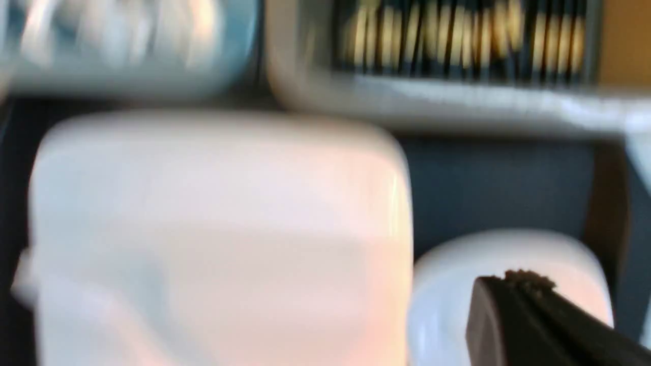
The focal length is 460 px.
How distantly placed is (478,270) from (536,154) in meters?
0.084

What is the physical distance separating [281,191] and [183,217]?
0.219ft

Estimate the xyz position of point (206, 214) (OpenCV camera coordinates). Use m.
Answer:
(-0.084, 0.015, 0.303)

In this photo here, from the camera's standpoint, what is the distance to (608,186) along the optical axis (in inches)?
11.73

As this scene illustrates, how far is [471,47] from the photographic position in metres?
0.282

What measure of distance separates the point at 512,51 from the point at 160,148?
0.225 meters

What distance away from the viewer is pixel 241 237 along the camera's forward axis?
304mm

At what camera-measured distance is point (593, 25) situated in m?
0.274

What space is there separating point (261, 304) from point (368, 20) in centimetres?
19.6

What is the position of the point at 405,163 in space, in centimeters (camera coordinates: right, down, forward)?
(4.5, -1.8, 29.6)

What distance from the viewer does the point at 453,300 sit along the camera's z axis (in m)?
0.307

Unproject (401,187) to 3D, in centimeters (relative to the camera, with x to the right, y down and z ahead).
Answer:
(4.1, -0.3, 28.4)

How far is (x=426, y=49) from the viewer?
0.282 meters

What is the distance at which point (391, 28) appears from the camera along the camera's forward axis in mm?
282

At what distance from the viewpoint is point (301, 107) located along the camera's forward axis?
11.45 inches

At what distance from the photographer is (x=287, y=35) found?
0.275 metres

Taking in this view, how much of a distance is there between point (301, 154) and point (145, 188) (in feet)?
0.342

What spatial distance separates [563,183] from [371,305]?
14.8 cm
